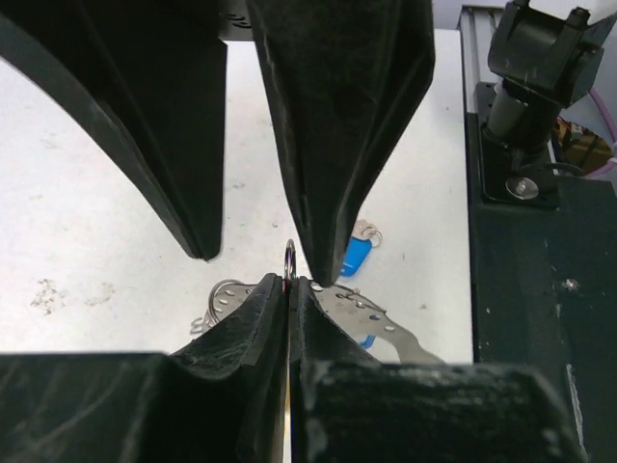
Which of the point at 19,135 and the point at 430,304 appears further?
the point at 19,135

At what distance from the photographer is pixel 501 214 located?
39.4 centimetres

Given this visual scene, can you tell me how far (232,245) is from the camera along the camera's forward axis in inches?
14.89

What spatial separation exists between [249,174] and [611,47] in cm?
53.5

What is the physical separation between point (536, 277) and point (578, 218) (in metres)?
0.087

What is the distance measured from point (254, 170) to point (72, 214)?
0.185m

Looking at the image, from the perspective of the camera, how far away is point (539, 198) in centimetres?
40.2

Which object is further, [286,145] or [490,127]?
[490,127]

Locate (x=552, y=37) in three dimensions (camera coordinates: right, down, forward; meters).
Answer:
(0.194, -0.154, 0.333)

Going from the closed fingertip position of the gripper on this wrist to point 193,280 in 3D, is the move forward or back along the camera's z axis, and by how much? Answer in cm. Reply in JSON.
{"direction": "forward", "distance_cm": 20.6}

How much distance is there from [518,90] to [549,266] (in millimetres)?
168

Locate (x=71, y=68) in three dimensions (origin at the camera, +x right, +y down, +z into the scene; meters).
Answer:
(-0.052, -0.036, 0.090)

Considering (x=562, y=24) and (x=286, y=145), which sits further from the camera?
(x=562, y=24)

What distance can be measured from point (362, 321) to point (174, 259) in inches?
6.78

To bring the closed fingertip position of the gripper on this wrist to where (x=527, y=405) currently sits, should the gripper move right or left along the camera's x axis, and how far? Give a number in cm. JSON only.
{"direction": "right", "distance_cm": 2.4}

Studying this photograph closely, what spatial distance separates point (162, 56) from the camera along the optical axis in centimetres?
11.6

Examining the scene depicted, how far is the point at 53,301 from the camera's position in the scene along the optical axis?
1.131ft

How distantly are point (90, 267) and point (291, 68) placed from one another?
1.152 feet

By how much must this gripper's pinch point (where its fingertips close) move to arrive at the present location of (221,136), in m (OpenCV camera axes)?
(-0.025, -0.054, 0.005)

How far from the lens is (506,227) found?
15.16 inches

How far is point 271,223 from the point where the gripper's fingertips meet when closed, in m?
0.247

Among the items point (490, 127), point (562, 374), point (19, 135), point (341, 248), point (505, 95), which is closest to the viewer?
point (341, 248)

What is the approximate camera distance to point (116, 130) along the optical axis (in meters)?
0.106

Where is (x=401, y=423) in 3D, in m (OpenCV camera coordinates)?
(0.007, 0.014, 0.031)

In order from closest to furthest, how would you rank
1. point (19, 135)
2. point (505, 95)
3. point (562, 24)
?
point (562, 24)
point (505, 95)
point (19, 135)

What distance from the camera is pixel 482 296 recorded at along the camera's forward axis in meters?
0.342

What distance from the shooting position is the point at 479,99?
19.66 inches
